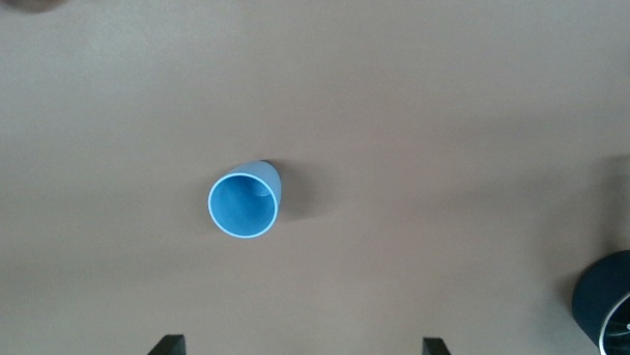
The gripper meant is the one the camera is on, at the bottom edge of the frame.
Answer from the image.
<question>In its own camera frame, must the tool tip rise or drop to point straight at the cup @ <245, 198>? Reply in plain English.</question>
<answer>Up from the camera's view.</answer>
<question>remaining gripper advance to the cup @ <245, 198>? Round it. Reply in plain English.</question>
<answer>Still 0.37 meters.</answer>
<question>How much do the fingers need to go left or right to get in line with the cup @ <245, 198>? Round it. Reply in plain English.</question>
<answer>Around 0.10 meters left.</answer>
